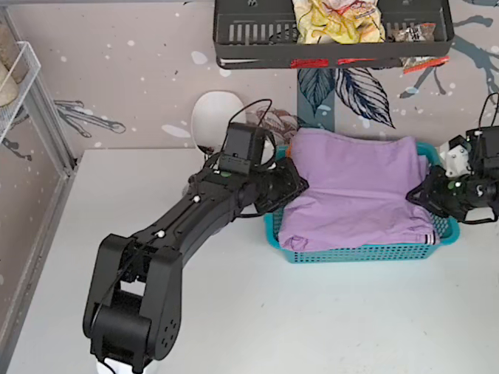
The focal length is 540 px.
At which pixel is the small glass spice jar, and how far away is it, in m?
(4, 46), 0.870 m
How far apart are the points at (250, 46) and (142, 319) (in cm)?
54.5
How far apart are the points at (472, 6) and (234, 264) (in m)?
0.674
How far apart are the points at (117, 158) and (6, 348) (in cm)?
45.9
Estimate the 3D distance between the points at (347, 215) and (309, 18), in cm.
35.4
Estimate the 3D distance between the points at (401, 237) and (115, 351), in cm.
51.4
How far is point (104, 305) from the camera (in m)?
0.591
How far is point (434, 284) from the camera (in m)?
1.026
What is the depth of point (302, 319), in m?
0.967
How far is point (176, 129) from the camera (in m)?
1.224
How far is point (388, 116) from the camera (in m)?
1.226
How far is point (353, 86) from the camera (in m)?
1.172
